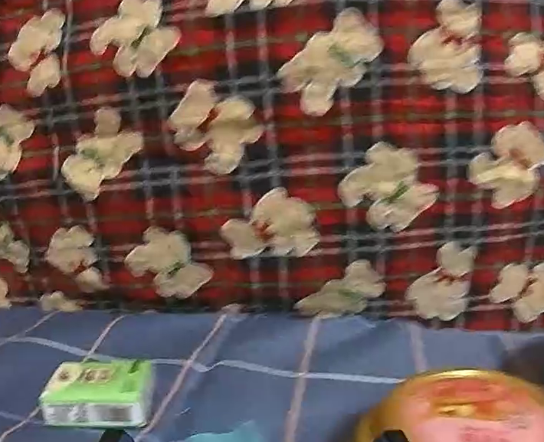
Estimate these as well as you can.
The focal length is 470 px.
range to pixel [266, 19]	35 centimetres
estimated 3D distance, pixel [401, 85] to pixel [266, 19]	11 centimetres
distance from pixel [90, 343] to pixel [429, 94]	35 centimetres
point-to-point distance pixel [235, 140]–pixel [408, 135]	14 centimetres
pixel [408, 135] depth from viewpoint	36 centimetres
